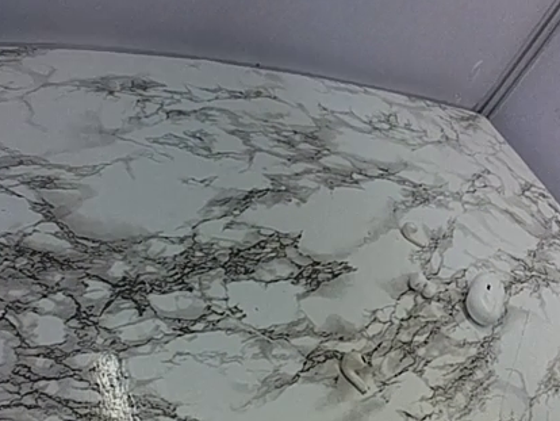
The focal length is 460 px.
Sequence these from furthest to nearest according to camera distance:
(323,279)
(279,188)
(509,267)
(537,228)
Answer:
1. (537,228)
2. (509,267)
3. (279,188)
4. (323,279)

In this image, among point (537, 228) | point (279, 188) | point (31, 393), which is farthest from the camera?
point (537, 228)

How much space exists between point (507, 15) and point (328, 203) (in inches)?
22.70

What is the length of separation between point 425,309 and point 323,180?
0.166 meters

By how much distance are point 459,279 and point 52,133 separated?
0.417m

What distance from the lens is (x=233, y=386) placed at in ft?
0.904

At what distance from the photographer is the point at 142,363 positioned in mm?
262

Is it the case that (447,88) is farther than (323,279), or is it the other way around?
(447,88)

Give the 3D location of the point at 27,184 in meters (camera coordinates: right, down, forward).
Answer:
(-0.194, -0.021, 0.315)

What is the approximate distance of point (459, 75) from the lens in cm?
79.7

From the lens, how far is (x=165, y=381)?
0.260m

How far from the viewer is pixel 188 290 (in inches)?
12.33

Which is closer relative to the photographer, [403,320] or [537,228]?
[403,320]

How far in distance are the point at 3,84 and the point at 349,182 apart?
371 mm

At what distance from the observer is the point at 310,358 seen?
12.32 inches

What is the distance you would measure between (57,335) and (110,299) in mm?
44

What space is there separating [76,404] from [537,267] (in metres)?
0.555

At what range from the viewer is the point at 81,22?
470 millimetres

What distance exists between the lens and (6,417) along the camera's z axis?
20.3 centimetres

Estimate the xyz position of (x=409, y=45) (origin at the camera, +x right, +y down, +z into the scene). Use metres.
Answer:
(0.209, -0.271, 0.695)

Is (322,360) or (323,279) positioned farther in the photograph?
(323,279)

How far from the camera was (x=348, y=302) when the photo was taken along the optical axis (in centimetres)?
36.4

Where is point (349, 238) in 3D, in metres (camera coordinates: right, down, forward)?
(0.065, 0.026, 0.421)
